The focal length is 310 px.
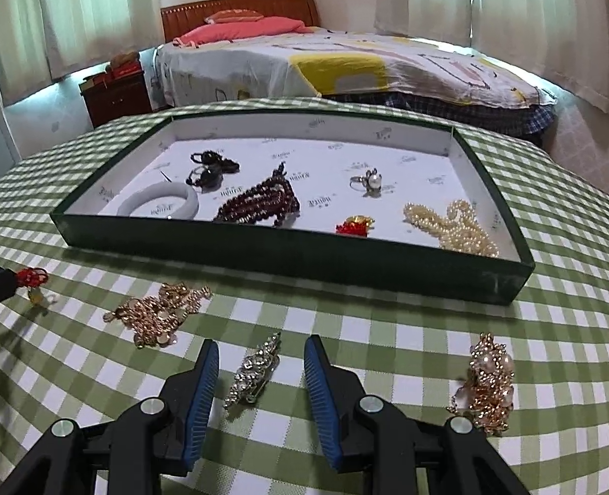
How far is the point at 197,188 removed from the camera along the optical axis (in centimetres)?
25.2

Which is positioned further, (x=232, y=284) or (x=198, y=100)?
(x=198, y=100)

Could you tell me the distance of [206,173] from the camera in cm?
24.4

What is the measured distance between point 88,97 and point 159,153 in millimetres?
1957

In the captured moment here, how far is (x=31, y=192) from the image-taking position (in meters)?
0.29

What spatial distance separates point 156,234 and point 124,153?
0.16 metres

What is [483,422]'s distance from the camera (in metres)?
0.10

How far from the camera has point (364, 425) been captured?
72mm

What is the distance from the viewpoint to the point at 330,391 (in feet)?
0.28

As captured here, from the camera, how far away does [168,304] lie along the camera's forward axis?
15.8 centimetres

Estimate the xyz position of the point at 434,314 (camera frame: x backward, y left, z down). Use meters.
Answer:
(-0.156, -0.073, 0.035)

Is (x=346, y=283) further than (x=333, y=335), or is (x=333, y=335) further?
(x=346, y=283)

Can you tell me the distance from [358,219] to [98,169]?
0.23m

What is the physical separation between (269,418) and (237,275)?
0.09 metres

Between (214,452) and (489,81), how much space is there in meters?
1.27

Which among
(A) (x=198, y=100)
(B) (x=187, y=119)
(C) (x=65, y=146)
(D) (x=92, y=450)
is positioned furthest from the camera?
(A) (x=198, y=100)

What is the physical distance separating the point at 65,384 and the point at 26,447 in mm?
47

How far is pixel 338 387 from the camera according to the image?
0.283 ft

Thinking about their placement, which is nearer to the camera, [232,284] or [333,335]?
[333,335]

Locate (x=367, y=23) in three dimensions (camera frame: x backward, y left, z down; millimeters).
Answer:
(-1884, -556, -1737)

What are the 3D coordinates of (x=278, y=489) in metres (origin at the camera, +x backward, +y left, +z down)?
(-0.091, 0.006, 0.092)

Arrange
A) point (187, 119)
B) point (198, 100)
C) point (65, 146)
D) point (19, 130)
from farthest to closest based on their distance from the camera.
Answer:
point (19, 130), point (198, 100), point (65, 146), point (187, 119)

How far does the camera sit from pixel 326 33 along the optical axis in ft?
6.52
